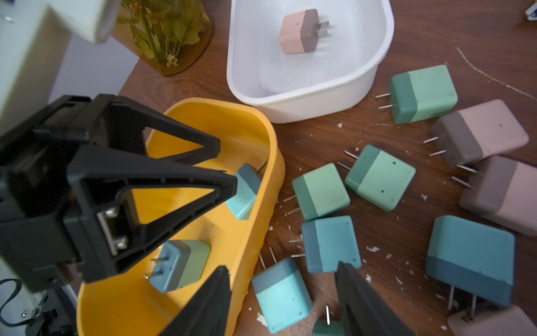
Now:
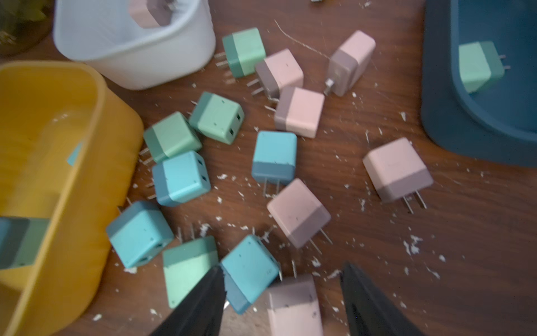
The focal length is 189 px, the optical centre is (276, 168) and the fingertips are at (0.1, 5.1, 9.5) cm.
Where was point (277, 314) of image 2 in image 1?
out of view
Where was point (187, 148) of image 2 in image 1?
[341, 211]
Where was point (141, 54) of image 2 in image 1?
[304, 100]
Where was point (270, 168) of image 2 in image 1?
[469, 277]
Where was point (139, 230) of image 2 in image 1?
[288, 297]
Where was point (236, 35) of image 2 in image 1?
[414, 75]
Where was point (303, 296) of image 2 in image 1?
out of view
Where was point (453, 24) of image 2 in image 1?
out of view
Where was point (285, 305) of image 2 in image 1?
out of view
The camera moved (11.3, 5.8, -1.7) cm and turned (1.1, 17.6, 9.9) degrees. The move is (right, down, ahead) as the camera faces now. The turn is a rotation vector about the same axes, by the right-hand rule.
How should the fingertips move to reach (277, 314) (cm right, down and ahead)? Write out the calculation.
Match in image 1: out of view, so can't triangulate
Depth by eye ~ 15.7 cm
Right of the camera ~ 0.0 cm
Down from the camera ~ 11.3 cm
From the fingertips = (right, down, depth) - fingertips = (0.0, 11.3, 15.7) - (0.1, 5.1, 9.5) = (-0.1, 6.2, 6.2) cm
Would the fingertips close on that exact spot? no
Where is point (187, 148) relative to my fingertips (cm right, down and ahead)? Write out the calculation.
Match in image 1: (341, 211)
Lens distortion: small
Corrected for the turn = (341, 211) rotated by (-1.1, -17.6, -9.9) degrees = (287, 206)
Parallax in x = 287 - 187 = 100 px
Pixels from centre = 287 - 276 = 11 px
Depth = (focal length * move right - pixels from centre * move ahead) / parallax = (189 * 11.3 - 11 * (-1.7)) / 100 = (2135.7 - (-18.7)) / 100 = 2154.4 / 100 = 21.5 cm
Right of the camera = (x - centre x) * depth / focal length = (187 - 276) * 21.5 / 189 = -10.1 cm
Down from the camera = (y - centre y) * depth / focal length = (148 - 168) * 21.5 / 189 = -2.3 cm
From the fingertips = (right, down, depth) - fingertips = (-10.1, -2.3, 21.5) - (0.1, 5.1, 9.5) = (-10.2, -7.4, 12.0) cm
Would the fingertips close on that exact spot? no
